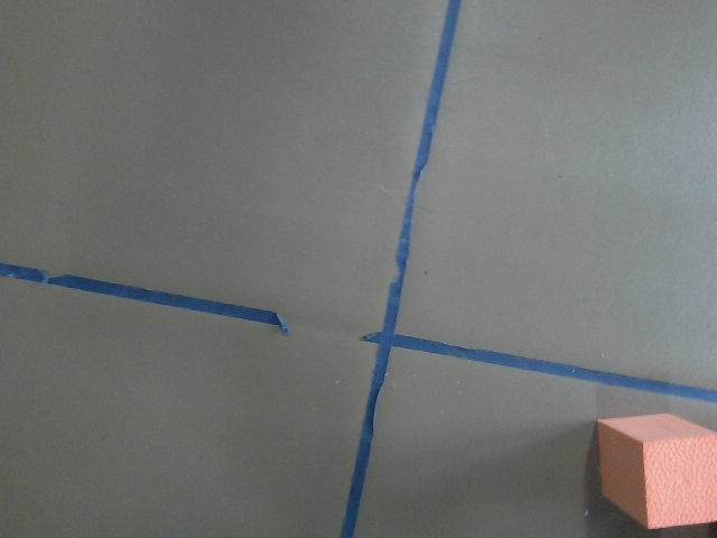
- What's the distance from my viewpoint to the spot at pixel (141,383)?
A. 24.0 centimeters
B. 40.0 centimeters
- B
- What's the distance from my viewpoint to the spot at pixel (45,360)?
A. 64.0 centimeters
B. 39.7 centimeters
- B
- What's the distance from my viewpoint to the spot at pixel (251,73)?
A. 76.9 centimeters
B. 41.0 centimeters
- B
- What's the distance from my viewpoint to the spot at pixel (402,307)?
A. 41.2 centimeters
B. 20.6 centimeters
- A
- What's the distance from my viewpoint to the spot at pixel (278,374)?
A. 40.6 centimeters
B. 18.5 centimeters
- A
